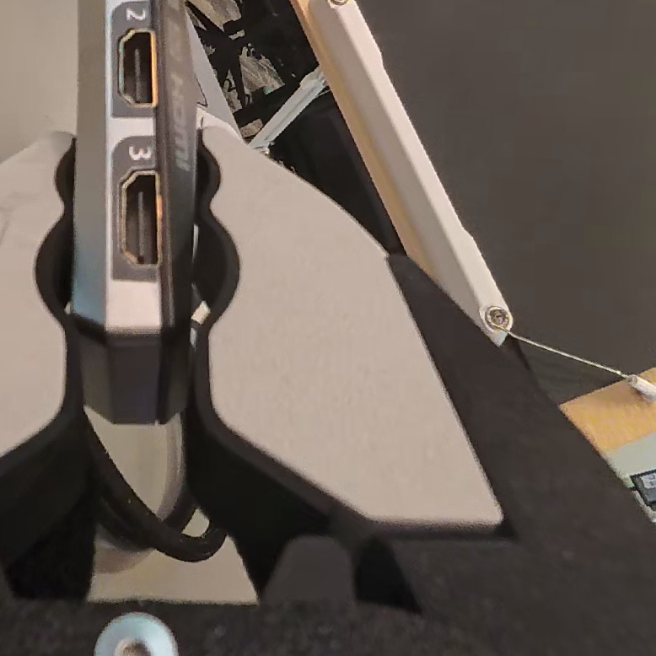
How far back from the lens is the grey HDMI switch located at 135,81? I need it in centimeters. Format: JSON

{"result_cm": 10.0}

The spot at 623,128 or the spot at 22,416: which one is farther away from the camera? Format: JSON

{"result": "spot at 623,128"}

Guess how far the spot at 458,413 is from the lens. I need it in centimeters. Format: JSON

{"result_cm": 8.2}

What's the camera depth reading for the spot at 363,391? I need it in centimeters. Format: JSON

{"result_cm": 8.1}

